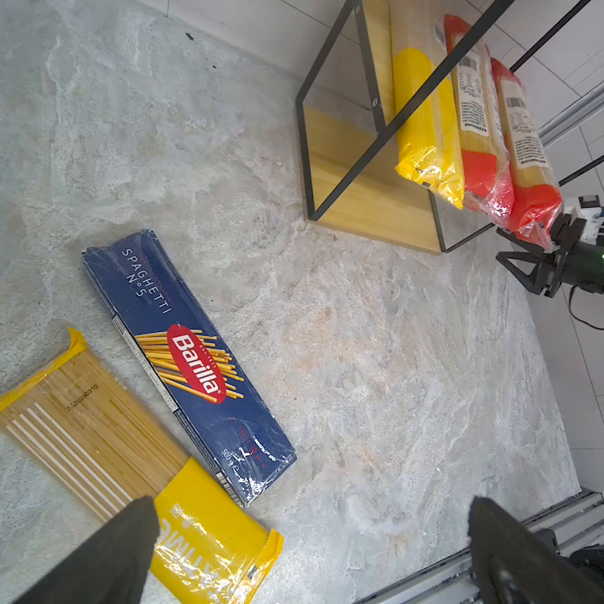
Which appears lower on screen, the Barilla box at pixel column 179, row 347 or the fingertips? the fingertips
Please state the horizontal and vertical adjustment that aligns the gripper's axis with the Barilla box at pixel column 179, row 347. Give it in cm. 13.0 to the left, 8.3 down
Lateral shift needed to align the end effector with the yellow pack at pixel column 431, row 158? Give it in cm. 11.6 to the right
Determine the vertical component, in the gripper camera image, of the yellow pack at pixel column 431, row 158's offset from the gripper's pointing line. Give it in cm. 6.7 up
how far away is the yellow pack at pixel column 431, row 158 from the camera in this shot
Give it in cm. 34.1
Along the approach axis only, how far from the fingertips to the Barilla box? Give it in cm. 21.3
